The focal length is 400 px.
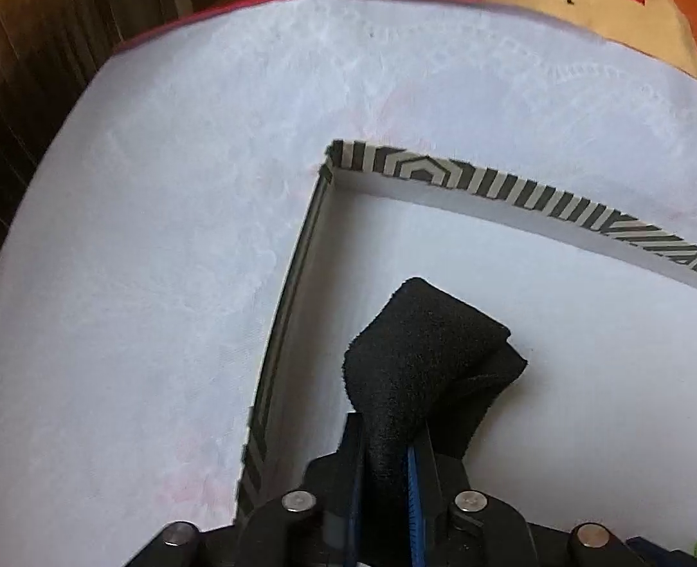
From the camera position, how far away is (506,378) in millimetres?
132

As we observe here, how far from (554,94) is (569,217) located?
0.285ft

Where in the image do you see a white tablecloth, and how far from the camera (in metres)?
(132, 278), 0.173 metres

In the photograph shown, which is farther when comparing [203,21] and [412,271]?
[203,21]

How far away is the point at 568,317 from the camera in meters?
0.17

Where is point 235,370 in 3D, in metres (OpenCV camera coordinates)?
(-0.048, 0.035, 0.158)

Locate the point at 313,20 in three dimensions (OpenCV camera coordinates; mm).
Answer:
(-26, -162, 205)

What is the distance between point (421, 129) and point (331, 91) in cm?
5.4

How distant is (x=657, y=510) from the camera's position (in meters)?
0.13

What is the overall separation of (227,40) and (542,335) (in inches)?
9.90

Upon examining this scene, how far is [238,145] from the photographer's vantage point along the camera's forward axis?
0.663 ft

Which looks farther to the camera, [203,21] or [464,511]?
[203,21]

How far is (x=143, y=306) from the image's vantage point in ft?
0.55

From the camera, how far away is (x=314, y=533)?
67mm

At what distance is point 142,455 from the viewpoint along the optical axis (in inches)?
5.49

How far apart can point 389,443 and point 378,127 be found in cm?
16.0

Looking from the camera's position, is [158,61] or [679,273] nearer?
[679,273]

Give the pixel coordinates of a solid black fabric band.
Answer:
[422, 368]

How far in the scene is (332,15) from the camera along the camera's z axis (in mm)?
204
